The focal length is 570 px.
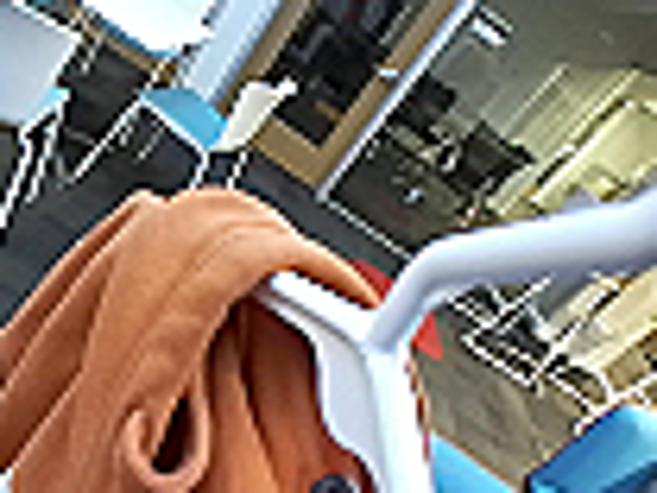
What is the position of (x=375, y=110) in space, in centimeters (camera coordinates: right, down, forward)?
(26.4, -78.8, 338.0)

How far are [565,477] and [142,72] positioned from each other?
299.1 cm

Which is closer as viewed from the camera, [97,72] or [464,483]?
[464,483]

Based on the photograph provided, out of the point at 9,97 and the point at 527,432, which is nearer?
the point at 9,97

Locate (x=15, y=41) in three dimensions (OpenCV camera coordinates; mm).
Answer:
(-714, -472, 1223)

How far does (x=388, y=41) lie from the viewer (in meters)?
3.288

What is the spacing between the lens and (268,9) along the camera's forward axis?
3.033m

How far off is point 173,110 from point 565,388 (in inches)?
103.14

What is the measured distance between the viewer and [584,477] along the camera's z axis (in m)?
1.625

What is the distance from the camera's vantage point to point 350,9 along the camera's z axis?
322.5 cm

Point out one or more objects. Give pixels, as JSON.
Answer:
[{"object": "white hanger", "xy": [375, 376]}]

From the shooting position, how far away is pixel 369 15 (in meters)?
3.236

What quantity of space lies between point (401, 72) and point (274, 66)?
2.402ft

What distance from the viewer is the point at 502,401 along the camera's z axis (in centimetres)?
274.6

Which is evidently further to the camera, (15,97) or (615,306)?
(615,306)

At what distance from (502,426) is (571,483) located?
932mm

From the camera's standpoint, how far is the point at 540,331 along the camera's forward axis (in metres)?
3.394

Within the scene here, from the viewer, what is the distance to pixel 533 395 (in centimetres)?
301.3
